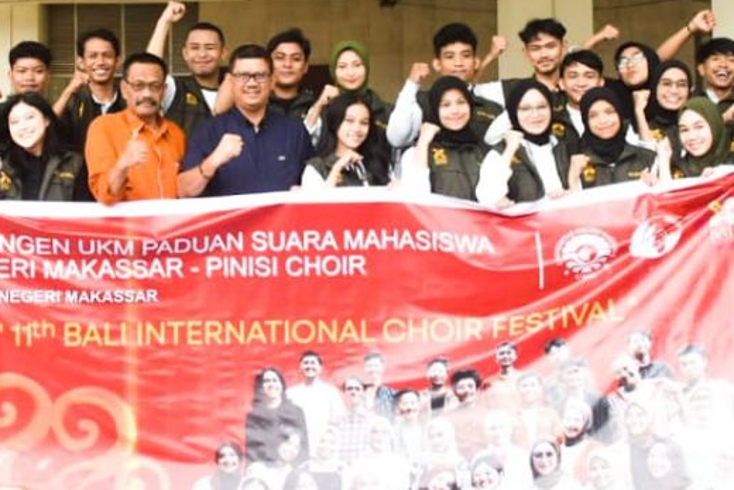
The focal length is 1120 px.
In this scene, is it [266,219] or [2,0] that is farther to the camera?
[2,0]

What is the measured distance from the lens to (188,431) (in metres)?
3.78

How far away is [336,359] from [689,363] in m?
1.16

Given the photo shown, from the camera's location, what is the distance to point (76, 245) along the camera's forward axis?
3.79 m

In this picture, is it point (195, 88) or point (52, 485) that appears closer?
point (52, 485)

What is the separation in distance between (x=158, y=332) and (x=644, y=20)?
50.0 ft

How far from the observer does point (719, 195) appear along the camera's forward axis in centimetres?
388

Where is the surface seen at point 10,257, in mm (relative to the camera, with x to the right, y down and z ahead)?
(-1223, 44, 3787)

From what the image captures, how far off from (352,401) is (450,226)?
671 millimetres

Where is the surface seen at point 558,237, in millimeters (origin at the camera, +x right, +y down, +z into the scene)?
(640, -30, 3847)

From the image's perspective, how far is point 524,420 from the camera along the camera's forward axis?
3774mm

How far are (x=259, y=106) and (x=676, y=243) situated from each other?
5.14 ft

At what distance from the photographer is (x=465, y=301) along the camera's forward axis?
382 centimetres

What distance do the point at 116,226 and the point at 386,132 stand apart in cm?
120

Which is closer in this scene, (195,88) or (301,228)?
(301,228)

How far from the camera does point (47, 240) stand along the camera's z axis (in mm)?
3789

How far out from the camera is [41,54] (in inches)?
183

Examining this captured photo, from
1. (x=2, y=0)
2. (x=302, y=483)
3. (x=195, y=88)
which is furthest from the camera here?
(x=2, y=0)

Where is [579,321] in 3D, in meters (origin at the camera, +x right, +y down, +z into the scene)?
(0.70, 0.25, 3.81)

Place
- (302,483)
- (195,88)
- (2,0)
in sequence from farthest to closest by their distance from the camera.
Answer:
(2,0)
(195,88)
(302,483)

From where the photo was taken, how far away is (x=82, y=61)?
4439mm

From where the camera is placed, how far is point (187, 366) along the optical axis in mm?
3800

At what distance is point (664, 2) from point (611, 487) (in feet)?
49.9
